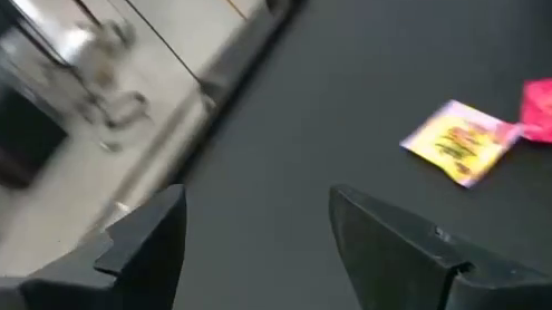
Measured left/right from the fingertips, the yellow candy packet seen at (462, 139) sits 23.5cm to the right.
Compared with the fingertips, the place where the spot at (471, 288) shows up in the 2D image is lower.
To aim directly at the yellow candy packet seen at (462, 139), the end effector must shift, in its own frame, down.
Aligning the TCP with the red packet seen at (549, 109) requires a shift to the right.
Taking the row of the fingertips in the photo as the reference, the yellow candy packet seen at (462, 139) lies above it.
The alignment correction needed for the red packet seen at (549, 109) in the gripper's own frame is 30.7cm to the right and 3.3cm down.
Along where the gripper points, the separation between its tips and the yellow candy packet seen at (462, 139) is 25.3cm.
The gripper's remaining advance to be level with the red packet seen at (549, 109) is 24.4cm.
